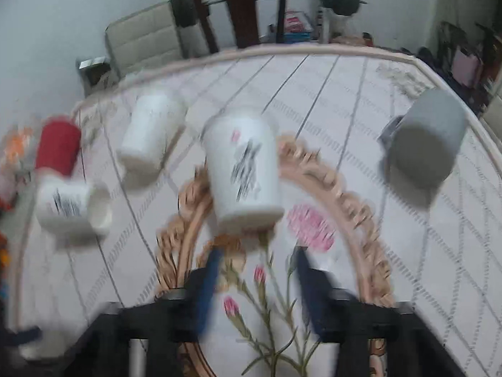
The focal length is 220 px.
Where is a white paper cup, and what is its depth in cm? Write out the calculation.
Position in the image: (239, 142)
Opposite edges: (209, 176), (277, 163)
Size in pixels = √((277 - 209)² + (176 - 163)²) = 69 px
True size ≈ 5.3 cm
Depth = focal length · true size / size in pixels = 220 · 5.3 / 69 = 16.9 cm
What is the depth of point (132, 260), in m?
0.186
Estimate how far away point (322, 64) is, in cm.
33.5
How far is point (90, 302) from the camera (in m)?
0.163
